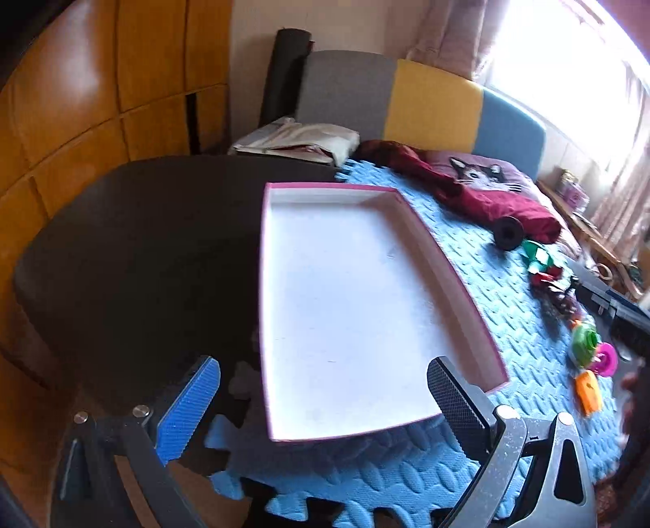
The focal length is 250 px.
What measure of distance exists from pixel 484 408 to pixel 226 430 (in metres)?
0.158

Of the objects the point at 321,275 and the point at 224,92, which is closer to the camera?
the point at 321,275

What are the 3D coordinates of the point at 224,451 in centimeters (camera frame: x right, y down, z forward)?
(-6.8, 11.5, 13.4)

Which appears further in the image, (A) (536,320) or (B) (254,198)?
(B) (254,198)

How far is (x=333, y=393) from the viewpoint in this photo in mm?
168

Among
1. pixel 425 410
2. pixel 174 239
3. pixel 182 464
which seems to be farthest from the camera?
pixel 174 239

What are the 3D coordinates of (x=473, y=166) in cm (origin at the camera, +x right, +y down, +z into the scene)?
(53.2, -41.5, 69.5)

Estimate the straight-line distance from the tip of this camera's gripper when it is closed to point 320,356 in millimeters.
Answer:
60

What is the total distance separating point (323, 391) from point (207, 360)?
0.323 ft

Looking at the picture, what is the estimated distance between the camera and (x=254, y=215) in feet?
1.062

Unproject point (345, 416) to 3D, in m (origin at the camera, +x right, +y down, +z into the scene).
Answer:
(0.016, 0.093, 0.157)

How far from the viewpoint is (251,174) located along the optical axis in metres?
0.422

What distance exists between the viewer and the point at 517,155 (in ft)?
2.352

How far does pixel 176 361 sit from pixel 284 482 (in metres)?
0.130

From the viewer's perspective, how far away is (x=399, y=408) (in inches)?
6.42

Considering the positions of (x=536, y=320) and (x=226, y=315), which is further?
(x=536, y=320)

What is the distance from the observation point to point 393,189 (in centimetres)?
33.4

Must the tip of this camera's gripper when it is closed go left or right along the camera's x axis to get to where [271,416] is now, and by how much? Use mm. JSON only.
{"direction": "left", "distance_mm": 29}

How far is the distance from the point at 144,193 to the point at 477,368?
0.593 metres

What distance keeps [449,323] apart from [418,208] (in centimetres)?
22.2

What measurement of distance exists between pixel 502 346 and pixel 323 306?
0.195 meters

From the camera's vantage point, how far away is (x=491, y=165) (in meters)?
0.683

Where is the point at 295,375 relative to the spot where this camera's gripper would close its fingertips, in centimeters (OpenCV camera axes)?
(-2.0, 3.2, 4.4)

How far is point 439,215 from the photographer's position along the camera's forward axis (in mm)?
365

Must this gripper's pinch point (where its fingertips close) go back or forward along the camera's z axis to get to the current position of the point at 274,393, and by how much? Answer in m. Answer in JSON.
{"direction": "forward", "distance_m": 0.032}

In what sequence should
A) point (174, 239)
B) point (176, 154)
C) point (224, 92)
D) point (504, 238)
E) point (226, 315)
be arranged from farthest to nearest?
point (224, 92) > point (176, 154) > point (504, 238) > point (174, 239) > point (226, 315)

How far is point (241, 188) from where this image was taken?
0.381 meters
